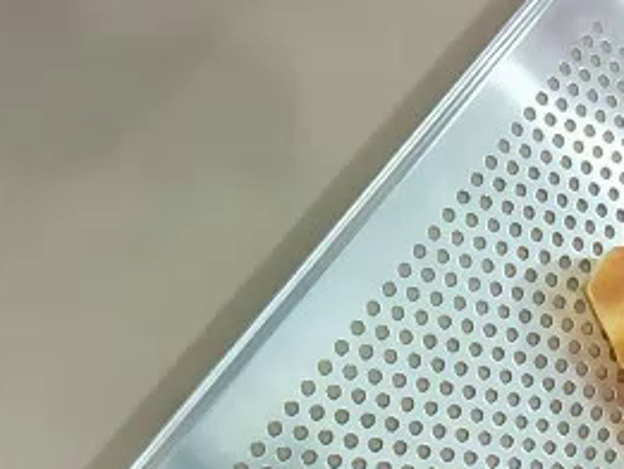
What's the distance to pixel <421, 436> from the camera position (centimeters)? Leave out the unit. 26.8
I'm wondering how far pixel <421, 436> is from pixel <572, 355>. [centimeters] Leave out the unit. 6.0
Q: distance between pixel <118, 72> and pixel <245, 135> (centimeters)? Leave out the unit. 4.5
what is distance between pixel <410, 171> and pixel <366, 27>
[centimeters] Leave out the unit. 5.2
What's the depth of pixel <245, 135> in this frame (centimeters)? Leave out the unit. 27.3
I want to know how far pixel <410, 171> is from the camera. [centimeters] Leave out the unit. 28.0
